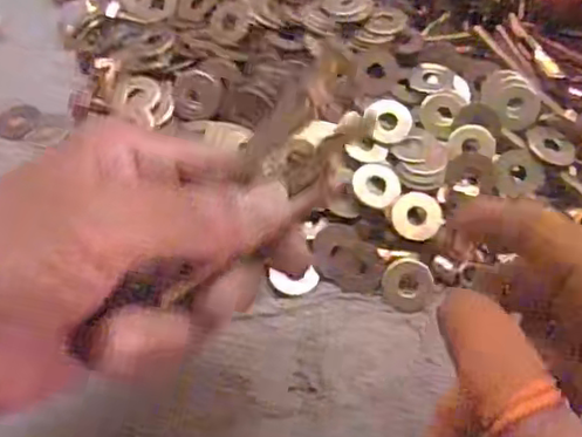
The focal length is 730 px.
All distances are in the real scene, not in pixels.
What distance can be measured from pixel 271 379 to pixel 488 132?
0.14 meters

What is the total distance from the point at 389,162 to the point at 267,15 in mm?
87

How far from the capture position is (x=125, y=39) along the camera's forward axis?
1.180ft

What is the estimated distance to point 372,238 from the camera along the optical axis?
30.3 centimetres

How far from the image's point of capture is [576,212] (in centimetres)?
29.9

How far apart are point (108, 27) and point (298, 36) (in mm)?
105

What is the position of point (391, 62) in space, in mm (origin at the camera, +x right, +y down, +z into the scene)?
(46, -71, 327)

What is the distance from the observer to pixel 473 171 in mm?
309

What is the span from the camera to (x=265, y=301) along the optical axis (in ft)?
0.97

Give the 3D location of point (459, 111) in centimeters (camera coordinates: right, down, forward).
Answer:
(7.5, -4.8, 31.8)

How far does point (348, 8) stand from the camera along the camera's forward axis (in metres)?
0.33

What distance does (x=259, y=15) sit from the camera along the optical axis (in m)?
0.33

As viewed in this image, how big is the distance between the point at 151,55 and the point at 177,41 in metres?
0.01

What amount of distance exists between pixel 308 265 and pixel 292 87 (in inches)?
3.12

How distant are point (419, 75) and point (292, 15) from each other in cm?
6.4

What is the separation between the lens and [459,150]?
1.025 ft

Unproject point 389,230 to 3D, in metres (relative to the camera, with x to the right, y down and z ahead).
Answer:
(0.041, 0.005, 0.302)

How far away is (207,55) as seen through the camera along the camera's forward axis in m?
0.33
